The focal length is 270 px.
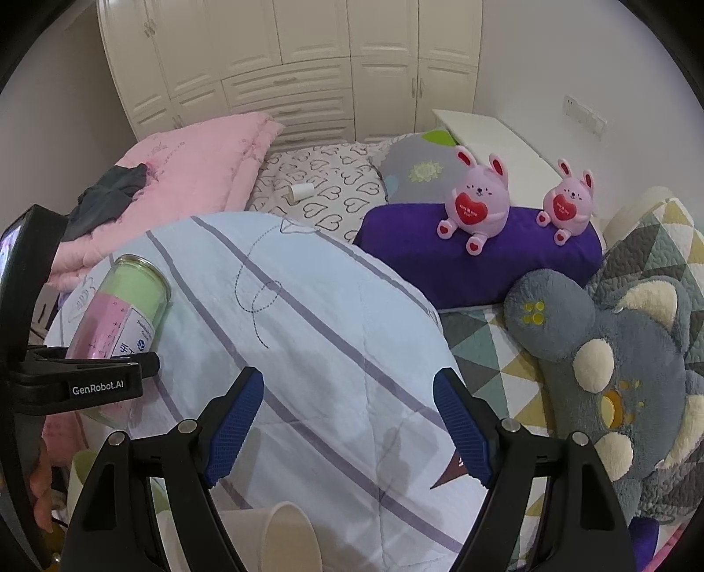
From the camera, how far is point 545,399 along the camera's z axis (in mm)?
435

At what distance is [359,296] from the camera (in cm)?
20.7

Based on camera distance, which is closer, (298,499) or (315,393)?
(298,499)

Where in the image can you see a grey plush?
(616, 361)

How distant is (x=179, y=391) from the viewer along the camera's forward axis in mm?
173

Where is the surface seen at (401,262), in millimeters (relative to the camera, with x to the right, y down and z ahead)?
(90, -65, 444)

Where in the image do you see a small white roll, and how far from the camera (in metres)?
(301,192), 0.937 metres

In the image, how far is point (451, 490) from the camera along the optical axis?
0.128 metres

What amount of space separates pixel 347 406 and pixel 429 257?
335 millimetres

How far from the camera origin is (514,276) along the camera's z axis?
467 mm

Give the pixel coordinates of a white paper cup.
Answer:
(281, 541)

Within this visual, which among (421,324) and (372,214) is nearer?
(421,324)

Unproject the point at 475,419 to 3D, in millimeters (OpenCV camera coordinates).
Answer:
(42, 38, 75)

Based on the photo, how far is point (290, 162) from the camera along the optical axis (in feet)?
3.768

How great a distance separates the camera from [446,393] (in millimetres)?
98

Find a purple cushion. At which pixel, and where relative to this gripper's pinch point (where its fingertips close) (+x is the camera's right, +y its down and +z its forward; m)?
[475,264], offset (0.227, -0.102, 0.314)

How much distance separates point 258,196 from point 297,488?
1.058m

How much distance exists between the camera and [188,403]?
0.168 m

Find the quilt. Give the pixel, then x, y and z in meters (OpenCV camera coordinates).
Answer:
(308, 352), at (-0.027, 0.035, 0.185)

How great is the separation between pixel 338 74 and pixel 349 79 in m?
0.072

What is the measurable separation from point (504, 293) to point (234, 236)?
1.726ft

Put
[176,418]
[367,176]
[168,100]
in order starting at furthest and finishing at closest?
[168,100] → [367,176] → [176,418]
